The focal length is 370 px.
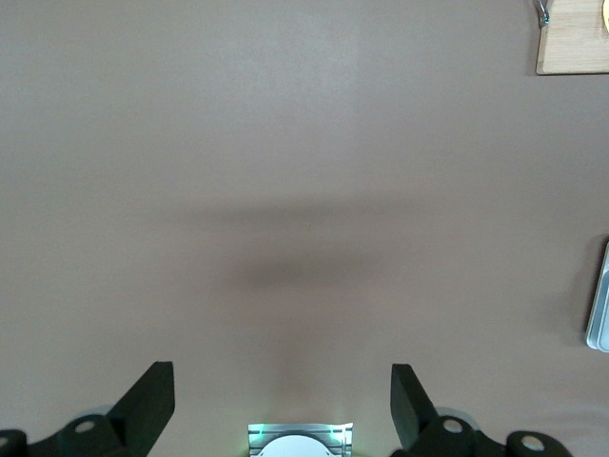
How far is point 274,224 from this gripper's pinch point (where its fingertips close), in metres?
0.417

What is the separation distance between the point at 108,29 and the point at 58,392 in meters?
0.616

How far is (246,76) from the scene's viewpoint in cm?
51.1

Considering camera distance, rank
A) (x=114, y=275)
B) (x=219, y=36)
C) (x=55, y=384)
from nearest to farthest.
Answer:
1. (x=219, y=36)
2. (x=114, y=275)
3. (x=55, y=384)

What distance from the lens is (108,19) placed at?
489mm

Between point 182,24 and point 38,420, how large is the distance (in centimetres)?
73.3

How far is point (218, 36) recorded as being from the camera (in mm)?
496

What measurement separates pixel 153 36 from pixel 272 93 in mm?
176

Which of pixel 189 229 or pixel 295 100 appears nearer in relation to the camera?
pixel 295 100

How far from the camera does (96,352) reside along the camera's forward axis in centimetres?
63.8

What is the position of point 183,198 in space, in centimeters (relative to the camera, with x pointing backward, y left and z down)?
(-56.0, 18.9, -5.2)

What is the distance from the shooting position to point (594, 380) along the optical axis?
660 mm

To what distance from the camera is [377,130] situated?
0.534 metres

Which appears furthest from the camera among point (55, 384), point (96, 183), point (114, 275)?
point (55, 384)

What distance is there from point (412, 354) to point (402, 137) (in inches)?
14.56

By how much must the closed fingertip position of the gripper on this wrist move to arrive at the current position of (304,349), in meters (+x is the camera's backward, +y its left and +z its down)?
(-0.474, -0.004, 0.141)

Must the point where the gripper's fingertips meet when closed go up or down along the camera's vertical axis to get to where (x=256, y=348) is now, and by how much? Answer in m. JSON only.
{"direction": "down", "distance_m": 0.139}

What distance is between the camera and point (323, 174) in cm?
55.1

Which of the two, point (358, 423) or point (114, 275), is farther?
point (358, 423)

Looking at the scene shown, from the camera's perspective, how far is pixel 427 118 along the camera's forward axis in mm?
529

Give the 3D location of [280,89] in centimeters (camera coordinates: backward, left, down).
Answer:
(-51.6, 3.8, -20.1)

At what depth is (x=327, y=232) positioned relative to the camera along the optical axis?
57.8 cm

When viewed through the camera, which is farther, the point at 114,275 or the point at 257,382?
the point at 257,382

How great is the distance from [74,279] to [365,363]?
0.509 metres

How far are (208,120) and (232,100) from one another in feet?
0.147

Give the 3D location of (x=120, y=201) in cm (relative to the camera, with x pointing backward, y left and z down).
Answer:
(-56.1, 28.6, -4.8)

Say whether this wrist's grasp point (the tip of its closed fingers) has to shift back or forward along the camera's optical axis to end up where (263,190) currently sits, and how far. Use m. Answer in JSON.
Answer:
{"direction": "forward", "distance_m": 0.394}
